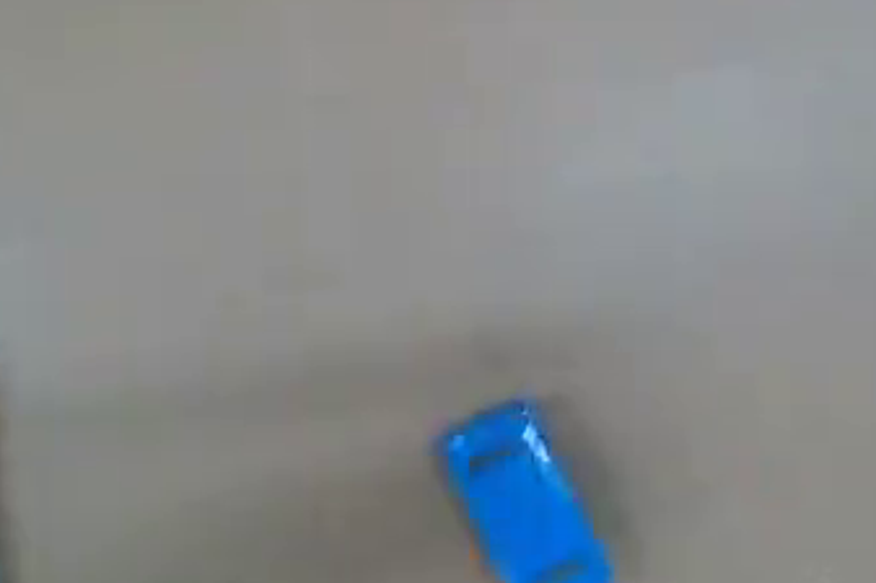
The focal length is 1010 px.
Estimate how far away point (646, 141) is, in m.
0.55
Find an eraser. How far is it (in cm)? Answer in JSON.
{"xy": [522, 511], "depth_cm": 52.6}
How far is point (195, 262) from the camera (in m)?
0.56
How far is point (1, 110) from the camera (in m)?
0.56
